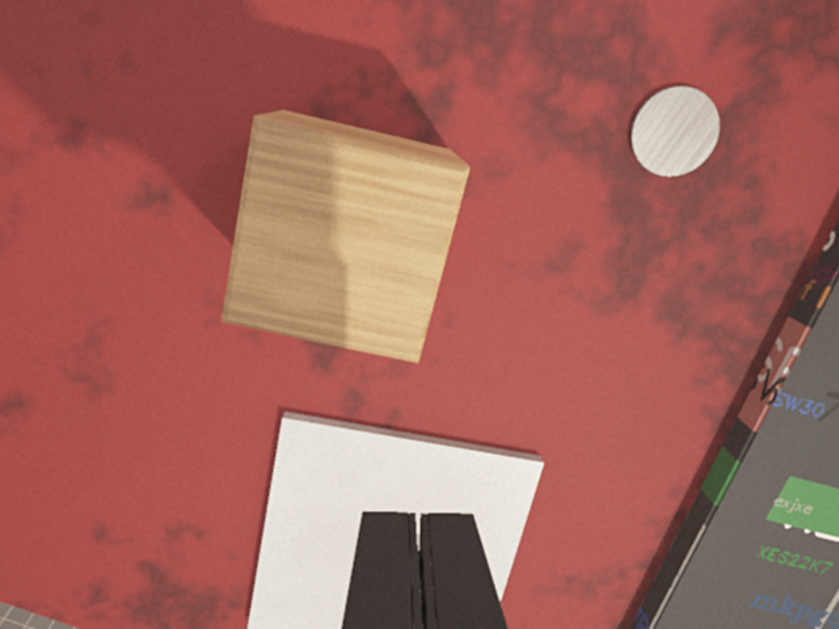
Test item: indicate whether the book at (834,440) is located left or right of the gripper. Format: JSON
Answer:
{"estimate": "right"}
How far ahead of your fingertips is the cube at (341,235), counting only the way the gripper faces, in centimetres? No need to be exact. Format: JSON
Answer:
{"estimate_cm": 5}
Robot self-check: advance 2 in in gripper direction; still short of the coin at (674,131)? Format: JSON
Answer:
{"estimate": true}
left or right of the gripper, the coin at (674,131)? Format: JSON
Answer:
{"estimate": "right"}
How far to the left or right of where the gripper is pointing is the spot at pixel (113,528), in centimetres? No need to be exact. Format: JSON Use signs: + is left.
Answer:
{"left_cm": 10}
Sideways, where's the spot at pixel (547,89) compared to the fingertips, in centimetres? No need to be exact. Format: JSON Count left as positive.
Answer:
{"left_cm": -4}
